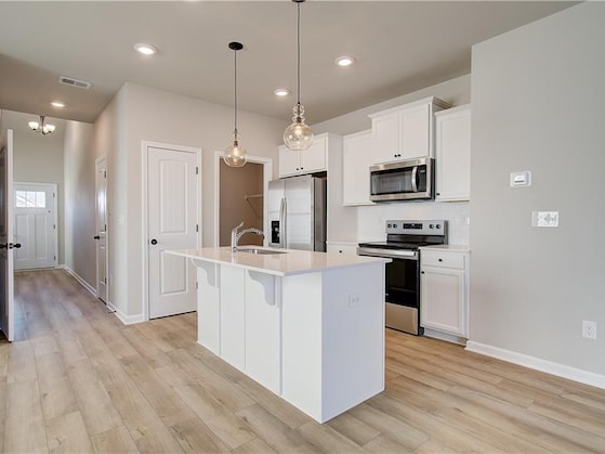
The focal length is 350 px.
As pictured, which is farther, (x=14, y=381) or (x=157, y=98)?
(x=157, y=98)

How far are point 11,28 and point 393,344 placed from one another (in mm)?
4303

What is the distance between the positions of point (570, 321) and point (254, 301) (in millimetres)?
2344

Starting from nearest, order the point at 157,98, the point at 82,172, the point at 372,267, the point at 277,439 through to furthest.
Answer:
the point at 277,439
the point at 372,267
the point at 157,98
the point at 82,172

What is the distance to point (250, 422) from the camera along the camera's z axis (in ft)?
6.61

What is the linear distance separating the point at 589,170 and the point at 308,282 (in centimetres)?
220

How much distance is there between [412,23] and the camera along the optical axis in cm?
279

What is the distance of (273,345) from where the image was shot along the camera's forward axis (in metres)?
2.37

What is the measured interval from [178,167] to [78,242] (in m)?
4.10

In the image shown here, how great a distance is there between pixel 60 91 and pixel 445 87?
455cm

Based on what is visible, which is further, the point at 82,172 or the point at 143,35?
the point at 82,172

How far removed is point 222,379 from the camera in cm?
254

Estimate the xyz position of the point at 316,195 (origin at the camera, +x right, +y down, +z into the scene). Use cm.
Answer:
(18, -41, 456)

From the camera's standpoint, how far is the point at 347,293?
7.07ft

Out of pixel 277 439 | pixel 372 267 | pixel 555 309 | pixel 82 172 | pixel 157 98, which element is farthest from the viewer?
pixel 82 172

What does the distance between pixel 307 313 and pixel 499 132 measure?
230 cm

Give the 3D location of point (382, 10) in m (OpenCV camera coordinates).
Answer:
(0.59, -1.61, 2.62)

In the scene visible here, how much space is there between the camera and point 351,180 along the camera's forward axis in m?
4.62

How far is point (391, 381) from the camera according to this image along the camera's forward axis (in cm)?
256

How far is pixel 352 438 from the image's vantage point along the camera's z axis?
189 centimetres

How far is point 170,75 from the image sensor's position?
368 cm

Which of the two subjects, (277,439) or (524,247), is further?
(524,247)

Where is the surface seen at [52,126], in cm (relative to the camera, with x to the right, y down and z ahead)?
(-502, -202, 671)
